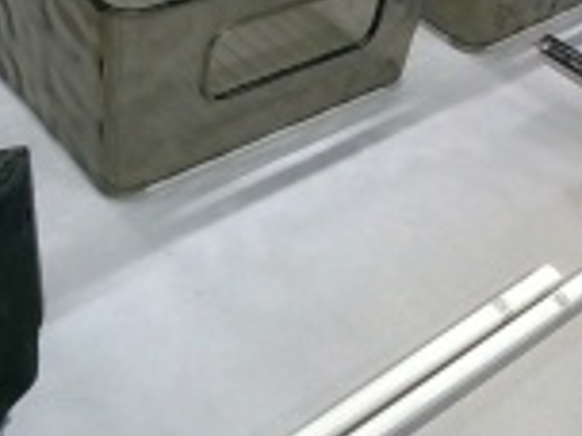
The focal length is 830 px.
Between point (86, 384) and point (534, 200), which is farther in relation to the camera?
point (534, 200)

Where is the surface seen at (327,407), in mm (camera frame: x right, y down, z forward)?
(10, 53, 244)

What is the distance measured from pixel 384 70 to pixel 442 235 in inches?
3.31

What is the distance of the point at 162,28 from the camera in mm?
244

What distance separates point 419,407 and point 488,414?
0.021 meters

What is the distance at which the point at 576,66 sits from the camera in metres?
0.364

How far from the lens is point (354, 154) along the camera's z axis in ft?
1.065

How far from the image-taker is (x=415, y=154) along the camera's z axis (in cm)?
33.0

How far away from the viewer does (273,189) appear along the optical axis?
30.4 cm

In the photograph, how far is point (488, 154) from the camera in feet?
1.107

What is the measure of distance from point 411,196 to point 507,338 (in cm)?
6.7

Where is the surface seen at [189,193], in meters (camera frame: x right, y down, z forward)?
(-0.036, -0.009, 0.296)

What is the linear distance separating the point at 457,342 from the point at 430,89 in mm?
136

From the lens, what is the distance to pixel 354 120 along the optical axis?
338 mm

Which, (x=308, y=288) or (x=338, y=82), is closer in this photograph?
(x=308, y=288)

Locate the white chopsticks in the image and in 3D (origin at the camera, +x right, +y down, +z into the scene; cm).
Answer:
(377, 411), at (2.5, 5.5, 24.6)

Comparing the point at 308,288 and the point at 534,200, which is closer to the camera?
the point at 308,288

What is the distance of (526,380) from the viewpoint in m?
0.261
